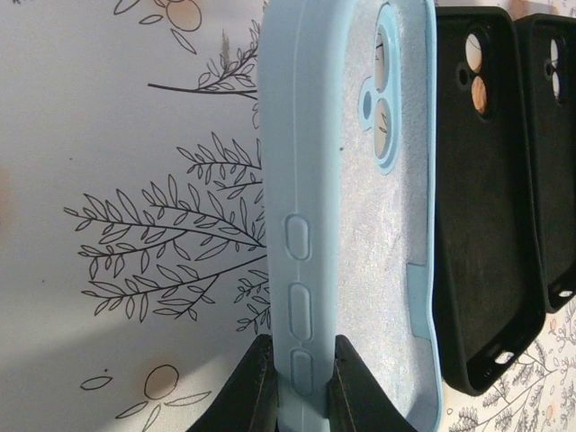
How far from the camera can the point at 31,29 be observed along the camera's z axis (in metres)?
0.076

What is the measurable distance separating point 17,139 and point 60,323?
0.124 ft

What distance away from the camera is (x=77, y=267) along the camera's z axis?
82 millimetres

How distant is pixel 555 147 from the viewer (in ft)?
0.698

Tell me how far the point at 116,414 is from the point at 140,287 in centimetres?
2.9

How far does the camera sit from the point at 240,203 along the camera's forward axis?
104 mm

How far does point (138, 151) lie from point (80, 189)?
0.015 meters

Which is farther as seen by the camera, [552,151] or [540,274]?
[552,151]

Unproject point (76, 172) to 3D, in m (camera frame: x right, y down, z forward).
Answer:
(-0.044, -0.009, 0.081)

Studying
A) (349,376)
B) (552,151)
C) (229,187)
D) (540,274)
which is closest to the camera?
(349,376)

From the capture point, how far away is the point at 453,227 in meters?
0.156

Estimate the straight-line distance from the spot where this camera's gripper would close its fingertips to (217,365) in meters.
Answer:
0.024

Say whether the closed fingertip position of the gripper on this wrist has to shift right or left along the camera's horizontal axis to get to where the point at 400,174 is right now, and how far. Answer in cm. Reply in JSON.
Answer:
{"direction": "right", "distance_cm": 3.1}

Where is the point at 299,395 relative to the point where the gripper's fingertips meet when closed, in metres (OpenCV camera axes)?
(-0.002, 0.001, -0.018)

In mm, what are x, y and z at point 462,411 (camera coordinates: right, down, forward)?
(79, 89, 175)

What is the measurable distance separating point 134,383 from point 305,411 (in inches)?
1.59

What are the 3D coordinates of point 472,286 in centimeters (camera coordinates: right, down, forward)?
(7.9, 3.0, 16.6)

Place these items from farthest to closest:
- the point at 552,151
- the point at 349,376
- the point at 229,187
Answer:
the point at 552,151
the point at 229,187
the point at 349,376

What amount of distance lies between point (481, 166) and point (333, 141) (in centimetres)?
13.6

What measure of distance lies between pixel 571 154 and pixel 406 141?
0.570 feet

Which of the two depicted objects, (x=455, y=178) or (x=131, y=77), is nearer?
(x=131, y=77)

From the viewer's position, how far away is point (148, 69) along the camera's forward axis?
0.089 metres

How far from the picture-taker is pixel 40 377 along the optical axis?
0.258ft

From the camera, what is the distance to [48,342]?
79 millimetres

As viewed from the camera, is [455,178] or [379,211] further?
[455,178]

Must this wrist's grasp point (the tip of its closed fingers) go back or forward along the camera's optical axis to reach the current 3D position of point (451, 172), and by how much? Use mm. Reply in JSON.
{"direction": "forward", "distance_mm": 59}

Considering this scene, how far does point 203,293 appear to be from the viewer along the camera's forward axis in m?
0.099
